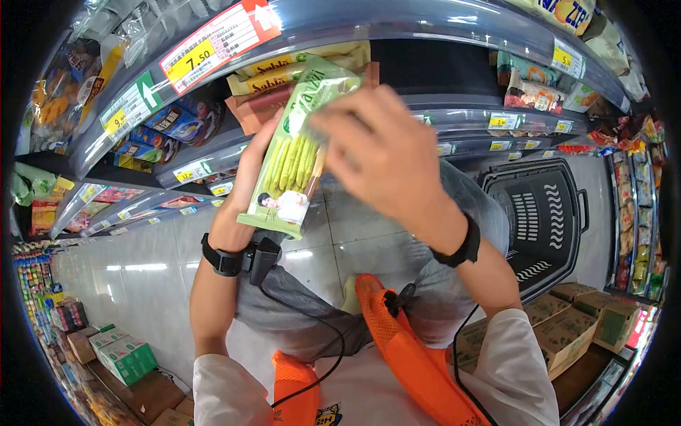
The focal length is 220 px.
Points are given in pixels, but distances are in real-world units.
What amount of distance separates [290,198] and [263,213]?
33 mm

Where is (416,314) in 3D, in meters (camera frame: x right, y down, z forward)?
(0.151, 0.212, 0.401)

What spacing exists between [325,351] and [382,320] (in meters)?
0.143

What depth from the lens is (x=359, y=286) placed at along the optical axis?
1.749 feet

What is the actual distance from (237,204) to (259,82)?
174 mm

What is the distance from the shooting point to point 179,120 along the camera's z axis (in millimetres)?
224

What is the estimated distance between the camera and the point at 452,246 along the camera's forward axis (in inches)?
8.39

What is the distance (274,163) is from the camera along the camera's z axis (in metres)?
0.202

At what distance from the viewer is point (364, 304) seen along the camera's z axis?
456 millimetres

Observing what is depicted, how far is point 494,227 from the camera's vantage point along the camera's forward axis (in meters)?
0.272

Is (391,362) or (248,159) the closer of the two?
(248,159)

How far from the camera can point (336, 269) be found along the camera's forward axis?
79.7cm

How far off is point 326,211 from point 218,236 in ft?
1.883

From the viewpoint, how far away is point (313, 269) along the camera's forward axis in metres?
0.796

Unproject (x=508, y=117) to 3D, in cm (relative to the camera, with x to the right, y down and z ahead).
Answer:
(31.9, -18.3, 30.1)

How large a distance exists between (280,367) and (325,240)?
51.3 centimetres

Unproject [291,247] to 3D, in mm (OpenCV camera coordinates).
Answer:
(-192, 131, 789)

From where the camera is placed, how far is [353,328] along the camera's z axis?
1.469 feet

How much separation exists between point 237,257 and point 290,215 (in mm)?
98
